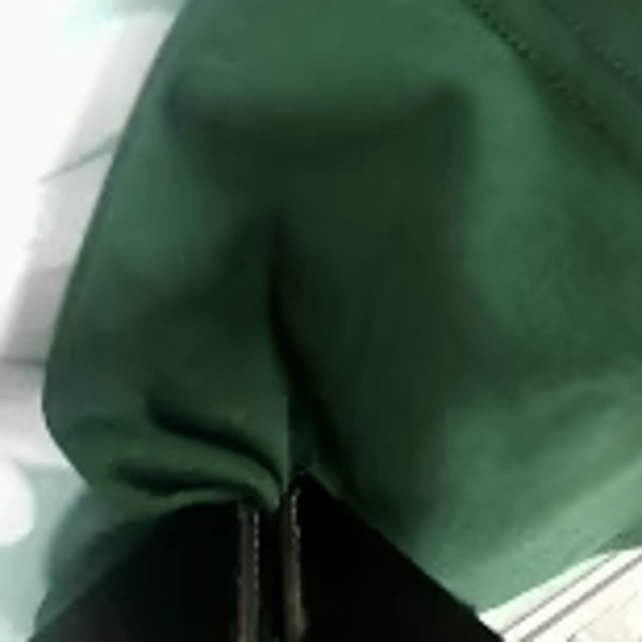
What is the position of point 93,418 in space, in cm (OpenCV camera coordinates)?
(-3.5, 1.5, 15.3)

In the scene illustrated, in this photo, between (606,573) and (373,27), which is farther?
(606,573)

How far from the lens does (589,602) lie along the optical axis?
42.1 cm

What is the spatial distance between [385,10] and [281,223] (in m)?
0.04

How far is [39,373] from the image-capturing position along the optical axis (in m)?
0.15

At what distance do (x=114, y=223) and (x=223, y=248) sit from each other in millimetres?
18

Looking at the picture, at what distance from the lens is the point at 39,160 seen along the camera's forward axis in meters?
0.13

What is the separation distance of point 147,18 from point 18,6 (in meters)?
0.02

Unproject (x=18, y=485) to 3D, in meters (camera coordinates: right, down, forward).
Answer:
(-0.048, 0.026, 0.157)

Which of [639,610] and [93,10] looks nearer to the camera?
[93,10]

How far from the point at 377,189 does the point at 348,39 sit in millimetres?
26

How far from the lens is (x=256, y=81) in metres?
0.15

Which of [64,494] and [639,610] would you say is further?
[639,610]

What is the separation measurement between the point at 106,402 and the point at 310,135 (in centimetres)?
5.1

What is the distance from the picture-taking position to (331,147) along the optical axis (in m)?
0.16

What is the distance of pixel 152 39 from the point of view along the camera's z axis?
0.14 meters

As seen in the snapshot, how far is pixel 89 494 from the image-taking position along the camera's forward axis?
0.556 feet

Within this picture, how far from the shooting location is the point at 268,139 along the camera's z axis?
0.15m

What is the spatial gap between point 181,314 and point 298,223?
0.02m

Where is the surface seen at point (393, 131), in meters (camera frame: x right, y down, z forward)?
(0.012, -0.030, 0.161)

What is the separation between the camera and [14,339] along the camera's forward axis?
142 millimetres
